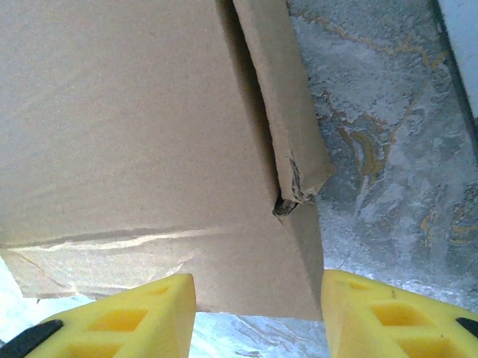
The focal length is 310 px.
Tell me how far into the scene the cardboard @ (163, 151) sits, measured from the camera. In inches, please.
5.6
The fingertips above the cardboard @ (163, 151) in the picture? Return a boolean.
false
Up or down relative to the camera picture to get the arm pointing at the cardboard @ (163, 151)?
up
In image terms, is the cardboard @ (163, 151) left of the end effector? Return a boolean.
true
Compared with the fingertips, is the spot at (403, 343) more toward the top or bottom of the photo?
bottom
